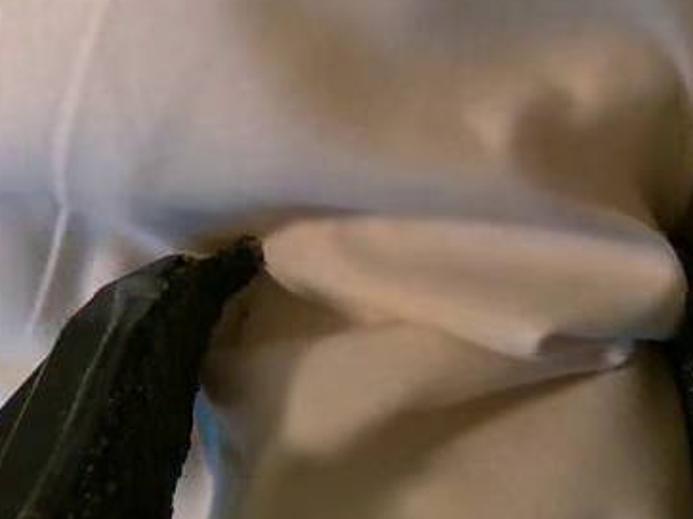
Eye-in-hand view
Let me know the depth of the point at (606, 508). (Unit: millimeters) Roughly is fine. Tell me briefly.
86 millimeters.
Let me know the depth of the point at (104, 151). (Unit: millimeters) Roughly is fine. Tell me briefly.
89 millimeters.
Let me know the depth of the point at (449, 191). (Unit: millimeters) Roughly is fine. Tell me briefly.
83 millimeters.
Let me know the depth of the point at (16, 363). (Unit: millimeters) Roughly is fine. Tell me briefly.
116 millimeters.
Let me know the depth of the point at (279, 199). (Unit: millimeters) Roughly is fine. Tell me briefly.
89 millimeters.
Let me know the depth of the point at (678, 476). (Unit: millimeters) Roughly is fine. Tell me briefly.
88 millimeters.
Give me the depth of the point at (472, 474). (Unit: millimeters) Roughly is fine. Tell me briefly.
Close to 89 millimeters.
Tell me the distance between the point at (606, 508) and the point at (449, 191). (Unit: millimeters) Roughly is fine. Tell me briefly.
Around 39 millimeters.
